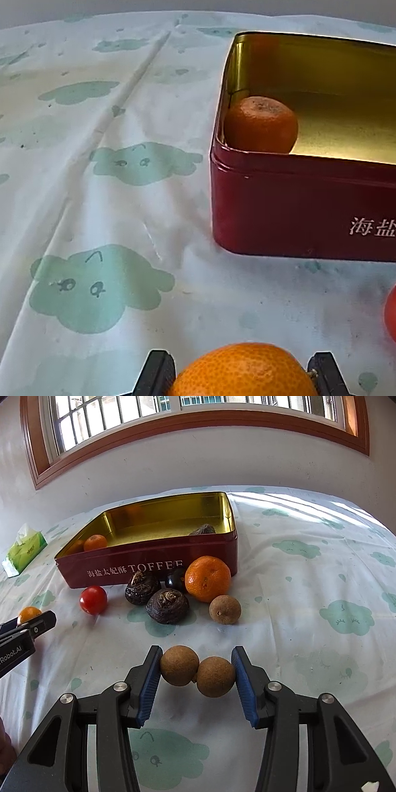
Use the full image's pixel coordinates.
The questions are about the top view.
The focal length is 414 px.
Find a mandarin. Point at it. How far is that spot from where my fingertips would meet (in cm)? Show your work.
Where the fingertips would meet: at (239, 362), depth ≈ 13.1 cm
Mandarin: at (260, 124), depth ≈ 21.5 cm
Ahead = object depth − fingertip depth = 21.5 − 13.1 = 8.4 cm
Right of the fingertips ≈ 1.1 cm
Down from the fingertips ≈ -10.5 cm
Distance = √(ahead² + right² + down²) = √(8.4² + 1.1² + (-10.5)²) = 13.5 cm
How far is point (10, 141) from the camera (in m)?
0.252
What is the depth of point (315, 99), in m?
0.298
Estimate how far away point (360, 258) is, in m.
0.181
